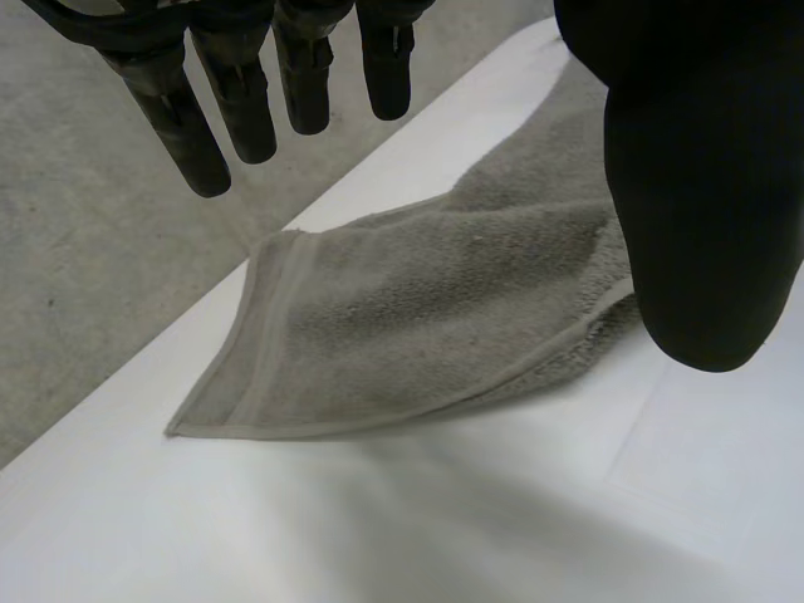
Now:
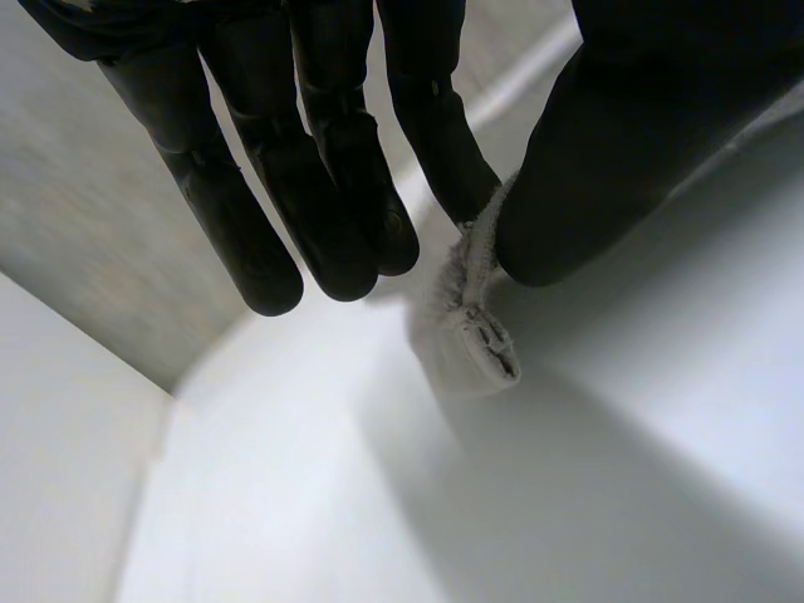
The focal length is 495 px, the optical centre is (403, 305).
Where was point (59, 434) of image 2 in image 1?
out of view
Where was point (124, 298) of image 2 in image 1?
out of view
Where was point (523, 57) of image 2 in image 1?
[288, 220]
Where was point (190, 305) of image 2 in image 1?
out of view
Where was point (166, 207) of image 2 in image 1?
out of view
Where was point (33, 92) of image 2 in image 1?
out of view
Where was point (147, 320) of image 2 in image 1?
out of view
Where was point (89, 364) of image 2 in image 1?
out of view
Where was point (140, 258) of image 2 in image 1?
out of view
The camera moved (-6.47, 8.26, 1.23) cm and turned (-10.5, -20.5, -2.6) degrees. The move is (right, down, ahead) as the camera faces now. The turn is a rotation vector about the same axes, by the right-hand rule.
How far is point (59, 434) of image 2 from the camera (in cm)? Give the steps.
Same point in image 1: out of view, so can't triangulate
Depth ≈ 44.0 cm
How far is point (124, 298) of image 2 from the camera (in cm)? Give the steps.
Same point in image 1: out of view, so can't triangulate
Depth ≈ 57.1 cm
